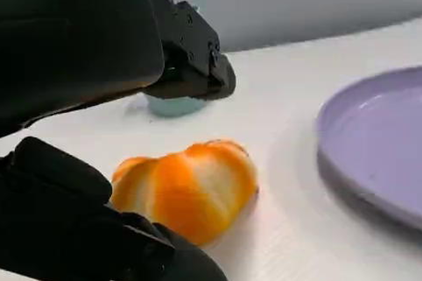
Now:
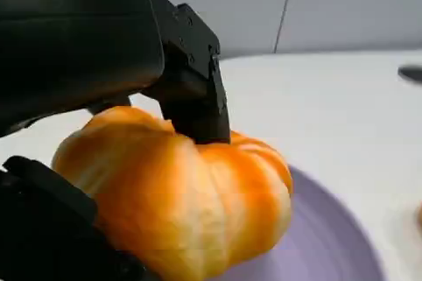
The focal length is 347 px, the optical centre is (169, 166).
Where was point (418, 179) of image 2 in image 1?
out of view
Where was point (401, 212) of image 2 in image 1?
out of view
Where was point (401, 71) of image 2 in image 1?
out of view
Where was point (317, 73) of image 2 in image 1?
out of view
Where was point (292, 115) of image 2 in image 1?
out of view
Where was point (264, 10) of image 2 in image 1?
out of view
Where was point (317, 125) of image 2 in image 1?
out of view
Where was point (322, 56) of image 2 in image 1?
out of view
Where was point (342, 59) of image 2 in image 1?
out of view
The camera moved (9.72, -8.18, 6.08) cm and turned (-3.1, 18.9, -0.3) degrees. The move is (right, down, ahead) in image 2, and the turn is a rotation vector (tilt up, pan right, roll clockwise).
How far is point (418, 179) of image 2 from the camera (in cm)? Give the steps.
In image 1: out of view, so can't triangulate
Depth by eye ≈ 25.7 cm
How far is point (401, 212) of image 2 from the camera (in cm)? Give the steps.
In image 1: out of view, so can't triangulate
Depth by eye ≈ 23.4 cm
